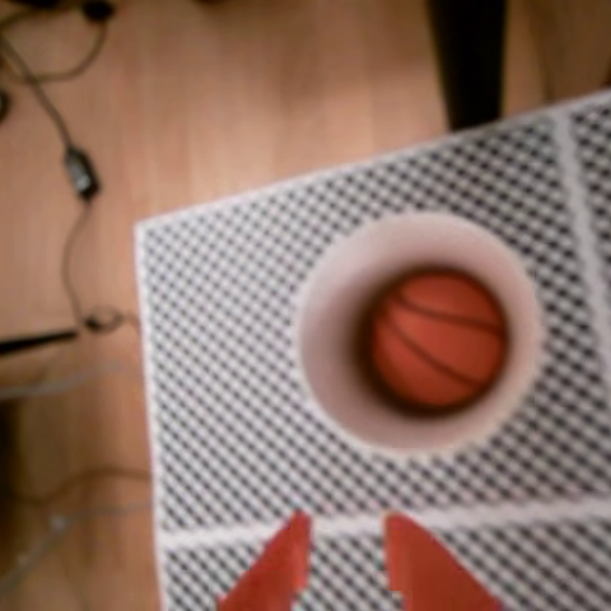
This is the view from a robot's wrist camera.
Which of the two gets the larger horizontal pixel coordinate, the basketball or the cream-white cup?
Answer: The basketball.
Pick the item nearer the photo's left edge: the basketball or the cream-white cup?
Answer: The cream-white cup.
